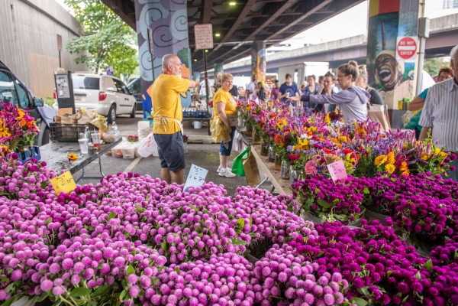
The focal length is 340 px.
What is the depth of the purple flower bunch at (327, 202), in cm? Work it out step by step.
Edge pixels: (292, 190), (362, 204)
Physical size ≈ 37.3 cm
Apparent size = √((362 - 292)² + (204 - 190)²) = 71 px
Depth = focal length · physical size / apparent size = 340 · 37.3 / 71 = 178.6 cm
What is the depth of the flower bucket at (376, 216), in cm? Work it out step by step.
Edge pixels: (364, 214), (386, 221)
Physical size ≈ 12.7 cm
Apparent size = √((386 - 364)² + (221 - 214)²) = 23 px
Depth = focal length · physical size / apparent size = 340 · 12.7 / 23 = 187.7 cm
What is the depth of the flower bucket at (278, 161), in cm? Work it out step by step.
Edge pixels: (278, 155), (277, 170)
Physical size ≈ 14.2 cm
Apparent size = √((278 - 277)² + (170 - 155)²) = 15 px
Depth = focal length · physical size / apparent size = 340 · 14.2 / 15 = 321.9 cm
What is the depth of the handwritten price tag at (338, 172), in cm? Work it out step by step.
Edge pixels: (337, 160), (344, 182)
Physical size ≈ 12.7 cm
Apparent size = √((344 - 337)² + (182 - 160)²) = 23 px
Depth = focal length · physical size / apparent size = 340 · 12.7 / 23 = 187.7 cm
